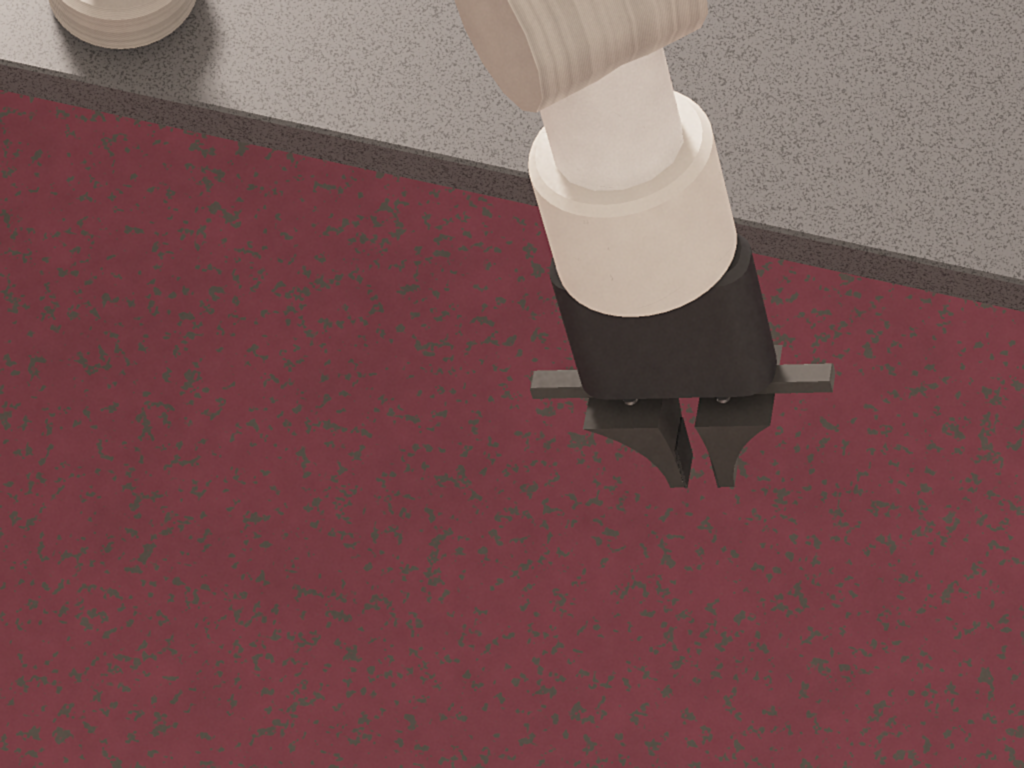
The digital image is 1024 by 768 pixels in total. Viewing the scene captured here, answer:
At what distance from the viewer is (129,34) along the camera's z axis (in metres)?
1.821

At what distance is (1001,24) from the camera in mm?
1855

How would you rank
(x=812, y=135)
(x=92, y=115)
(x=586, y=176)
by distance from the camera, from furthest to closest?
(x=92, y=115) > (x=812, y=135) > (x=586, y=176)

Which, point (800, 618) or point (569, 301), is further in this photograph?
point (800, 618)

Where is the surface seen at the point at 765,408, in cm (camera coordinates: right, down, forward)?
(9.0, 0.9, 131.2)

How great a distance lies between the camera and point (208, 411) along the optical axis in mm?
2638

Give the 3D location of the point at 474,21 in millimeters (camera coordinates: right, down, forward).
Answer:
(-12, -118, 1196)

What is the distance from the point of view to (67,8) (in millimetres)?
1814

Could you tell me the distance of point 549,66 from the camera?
1.162m

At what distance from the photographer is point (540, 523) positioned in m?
2.605

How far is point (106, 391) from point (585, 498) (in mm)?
353

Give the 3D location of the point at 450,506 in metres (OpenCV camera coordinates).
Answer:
(-0.044, 0.087, 2.609)

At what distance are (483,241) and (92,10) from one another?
36.19 inches

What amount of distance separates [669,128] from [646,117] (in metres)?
0.015

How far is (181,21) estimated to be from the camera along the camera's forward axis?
6.028 ft

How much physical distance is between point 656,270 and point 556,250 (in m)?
0.037

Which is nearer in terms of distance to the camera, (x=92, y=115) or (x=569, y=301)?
(x=569, y=301)

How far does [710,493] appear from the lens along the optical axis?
2618 millimetres

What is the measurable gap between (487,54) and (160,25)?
64.9cm

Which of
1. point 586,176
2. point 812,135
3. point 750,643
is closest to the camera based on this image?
point 586,176

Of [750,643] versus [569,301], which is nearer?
[569,301]

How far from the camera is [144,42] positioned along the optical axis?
6.005 feet

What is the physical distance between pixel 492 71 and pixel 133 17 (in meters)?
0.635
